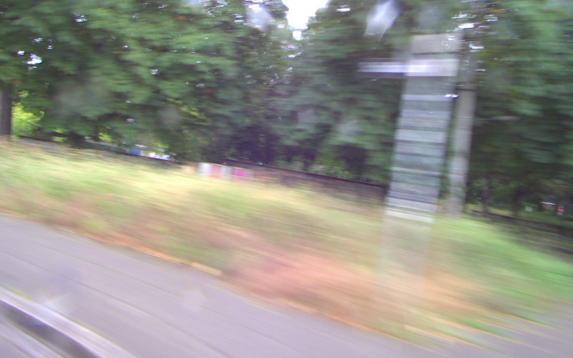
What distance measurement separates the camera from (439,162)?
41.7 ft

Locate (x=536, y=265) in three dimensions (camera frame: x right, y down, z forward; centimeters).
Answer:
(415, 138, 645)

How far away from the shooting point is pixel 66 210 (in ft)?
20.7

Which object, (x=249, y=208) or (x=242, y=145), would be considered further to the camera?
(x=242, y=145)

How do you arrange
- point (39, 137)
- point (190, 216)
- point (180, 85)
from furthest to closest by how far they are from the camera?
point (39, 137)
point (180, 85)
point (190, 216)

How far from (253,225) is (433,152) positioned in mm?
8927

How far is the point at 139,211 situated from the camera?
21.2 feet

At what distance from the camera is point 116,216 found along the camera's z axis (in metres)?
6.18

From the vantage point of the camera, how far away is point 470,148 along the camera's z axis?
1780 centimetres

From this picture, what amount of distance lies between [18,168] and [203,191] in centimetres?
498

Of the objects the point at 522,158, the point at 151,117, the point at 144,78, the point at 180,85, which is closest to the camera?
the point at 144,78

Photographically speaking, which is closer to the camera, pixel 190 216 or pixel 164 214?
pixel 190 216

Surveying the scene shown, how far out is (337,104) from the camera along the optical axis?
11737mm

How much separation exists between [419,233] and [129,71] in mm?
10328

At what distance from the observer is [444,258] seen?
6156 mm

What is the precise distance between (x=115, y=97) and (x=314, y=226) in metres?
9.96

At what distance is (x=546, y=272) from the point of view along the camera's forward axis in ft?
20.8

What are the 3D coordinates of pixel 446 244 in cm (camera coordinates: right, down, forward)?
(268, 105, 644)

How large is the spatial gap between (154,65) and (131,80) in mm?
1295

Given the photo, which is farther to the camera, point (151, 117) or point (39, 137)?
point (39, 137)

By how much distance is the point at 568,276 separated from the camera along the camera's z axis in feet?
22.2

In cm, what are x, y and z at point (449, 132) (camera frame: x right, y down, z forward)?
(542, -152, 1273)

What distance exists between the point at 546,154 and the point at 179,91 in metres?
13.7
